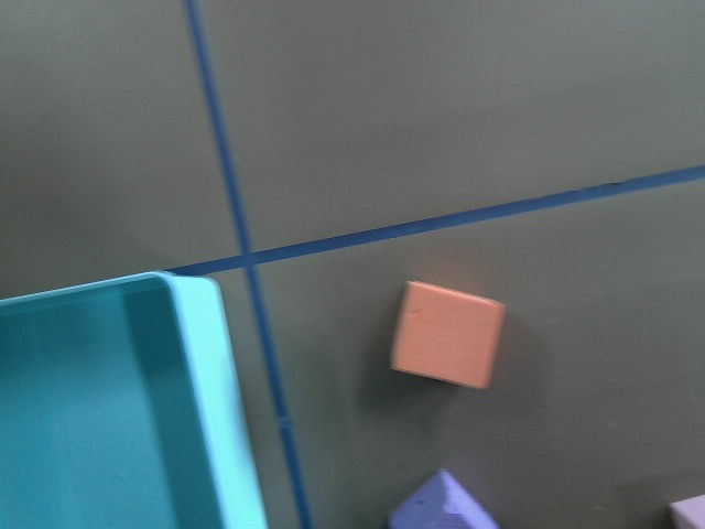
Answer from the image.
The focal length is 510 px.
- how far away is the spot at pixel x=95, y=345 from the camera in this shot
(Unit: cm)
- ~42.9 centimeters
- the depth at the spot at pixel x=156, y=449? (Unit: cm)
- ~42.9 centimeters
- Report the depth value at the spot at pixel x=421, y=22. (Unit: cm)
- ~40.3 centimeters
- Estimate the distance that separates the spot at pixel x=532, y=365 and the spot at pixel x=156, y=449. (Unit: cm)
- ~31.6 centimeters
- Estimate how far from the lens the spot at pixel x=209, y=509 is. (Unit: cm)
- ~42.8 centimeters
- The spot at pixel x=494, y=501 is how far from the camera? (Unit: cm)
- ~41.4 centimeters
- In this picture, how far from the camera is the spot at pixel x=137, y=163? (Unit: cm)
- ~42.2 centimeters
